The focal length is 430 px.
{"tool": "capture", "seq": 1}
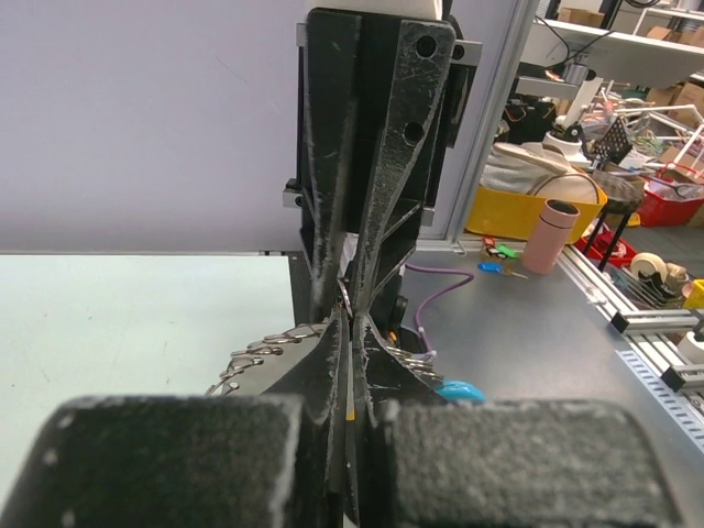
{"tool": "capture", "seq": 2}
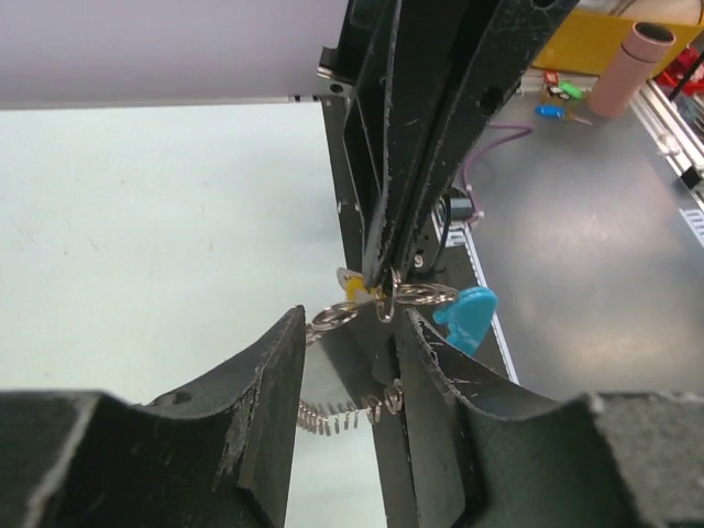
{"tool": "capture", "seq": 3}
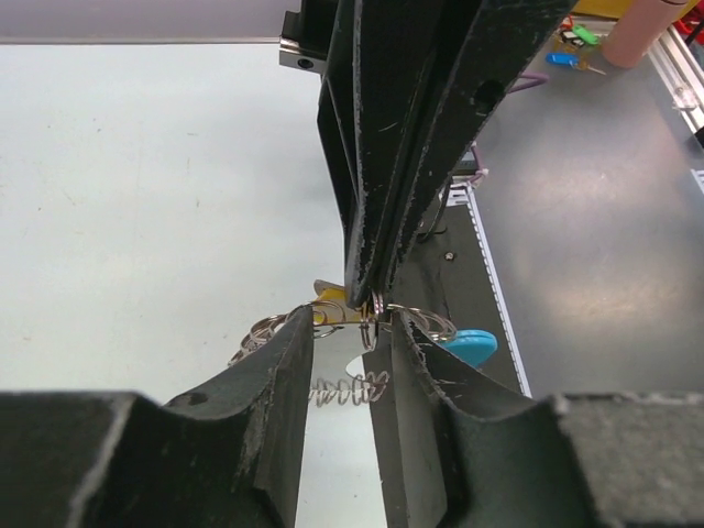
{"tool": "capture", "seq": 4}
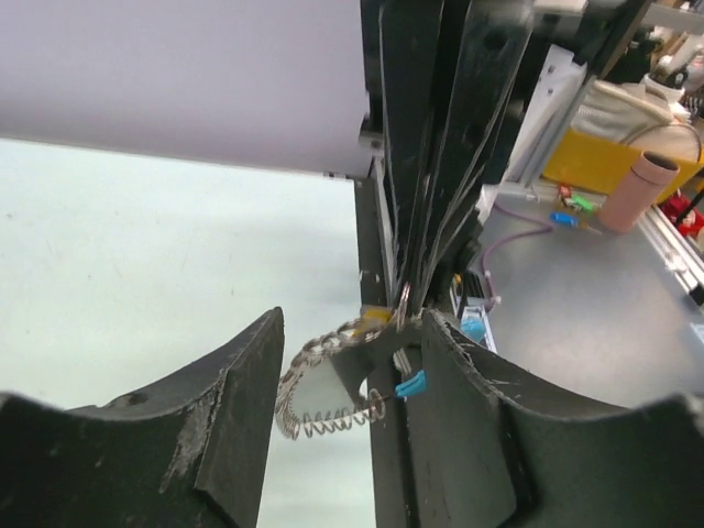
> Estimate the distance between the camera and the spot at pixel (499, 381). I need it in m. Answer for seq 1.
Roughly 0.603 m
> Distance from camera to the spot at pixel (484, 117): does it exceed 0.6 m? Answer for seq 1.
Yes
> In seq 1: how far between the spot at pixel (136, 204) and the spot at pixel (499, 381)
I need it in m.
Roughly 0.654 m
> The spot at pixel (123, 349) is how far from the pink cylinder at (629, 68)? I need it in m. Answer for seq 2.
Roughly 0.811 m
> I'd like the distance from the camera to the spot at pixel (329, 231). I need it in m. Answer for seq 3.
Roughly 0.502 m
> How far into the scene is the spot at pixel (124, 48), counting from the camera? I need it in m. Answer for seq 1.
Roughly 0.605 m
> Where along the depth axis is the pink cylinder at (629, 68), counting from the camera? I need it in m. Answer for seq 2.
Roughly 0.665 m
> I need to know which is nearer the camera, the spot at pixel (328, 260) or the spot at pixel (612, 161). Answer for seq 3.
The spot at pixel (328, 260)
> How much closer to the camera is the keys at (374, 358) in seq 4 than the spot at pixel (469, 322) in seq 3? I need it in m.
0.265 m
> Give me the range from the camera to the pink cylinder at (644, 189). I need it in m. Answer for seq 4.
Roughly 0.723 m
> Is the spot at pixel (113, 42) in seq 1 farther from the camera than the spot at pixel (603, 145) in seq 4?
No
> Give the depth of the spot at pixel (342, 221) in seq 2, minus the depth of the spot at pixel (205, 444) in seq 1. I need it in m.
0.539 m
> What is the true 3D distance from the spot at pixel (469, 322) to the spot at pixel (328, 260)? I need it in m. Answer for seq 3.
Roughly 0.170 m
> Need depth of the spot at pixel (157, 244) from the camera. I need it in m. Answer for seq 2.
Roughly 0.526 m
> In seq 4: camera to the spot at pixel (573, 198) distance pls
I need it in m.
Roughly 0.827 m
